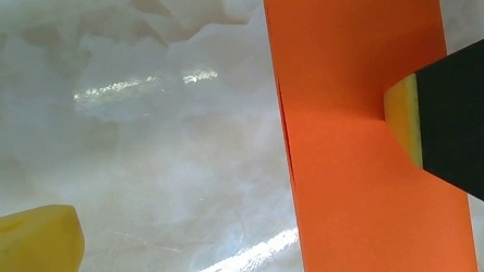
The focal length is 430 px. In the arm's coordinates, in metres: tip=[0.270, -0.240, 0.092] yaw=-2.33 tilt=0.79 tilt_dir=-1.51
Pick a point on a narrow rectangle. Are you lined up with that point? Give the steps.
Narrow rectangle: at (359, 124)
Going straight down, the gripper lands at: (174, 180)
Error right in the picture ≈ 0.083 m
Error up in the picture ≈ 0.020 m
Picture right, in the arm's axes = (cos(yaw), sin(yaw)) = (cos(-2.33), sin(-2.33)) = (-0.688, -0.725)
Picture up, in the arm's axes = (-sin(yaw), cos(yaw)) = (0.725, -0.688)
Move = error right · picture right + error up · picture up = 0.083 · (-0.688, -0.725) + 0.020 · (0.725, -0.688) = (-0.043, -0.074) m
New position = tip + move = (0.270, -0.240) + (-0.043, -0.074) = (0.227, -0.314) m
Length of the move = √((-0.043)² + (-0.074)²) = 0.086 m
Lined up (within 0.02 m)? 0.086 ≥ 0.02, so no
